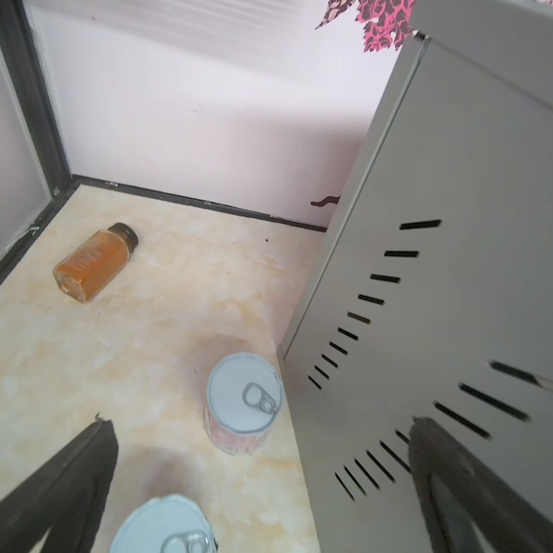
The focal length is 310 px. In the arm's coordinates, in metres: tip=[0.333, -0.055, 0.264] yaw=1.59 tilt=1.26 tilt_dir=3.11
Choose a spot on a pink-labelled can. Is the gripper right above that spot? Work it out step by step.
Pink-labelled can: at (244, 401)
Going straight down, the gripper lands at: (210, 535)
Error right in the image ≈ 0.022 m
Error up in the image ≈ 0.091 m
Image right, in the arm's axes = (cos(yaw), sin(yaw)) = (cos(1.59), sin(1.59)) = (-0.019, 1.000)
Image up, in the arm's axes = (-sin(yaw), cos(yaw)) = (-1.000, -0.019)
Move = error right * image right + error up * image up = 0.022 * (-0.019, 1.000) + 0.091 * (-1.000, -0.019) = (-0.091, 0.020) m
Goal = tip + move = (0.333, -0.055) + (-0.091, 0.020) = (0.242, -0.035) m
Distance to move = sqrt((-0.091)^2 + 0.020^2) = 0.093 m
Lined up (within 0.02 m)? 0.093 >= 0.02, so no
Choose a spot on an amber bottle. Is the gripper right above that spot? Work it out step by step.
Amber bottle: at (95, 261)
Going straight down, the gripper lands at: (210, 535)
Error right in the image ≈ -0.167 m
Error up in the image ≈ 0.246 m
Image right, in the arm's axes = (cos(yaw), sin(yaw)) = (cos(1.59), sin(1.59)) = (-0.019, 1.000)
Image up, in the arm's axes = (-sin(yaw), cos(yaw)) = (-1.000, -0.019)
Move = error right * image right + error up * image up = -0.167 * (-0.019, 1.000) + 0.246 * (-1.000, -0.019) = (-0.243, -0.172) m
Goal = tip + move = (0.333, -0.055) + (-0.243, -0.172) = (0.090, -0.227) m
Distance to move = sqrt((-0.243)^2 + (-0.172)^2) = 0.298 m
Lined up (within 0.02 m)? 0.298 >= 0.02, so no
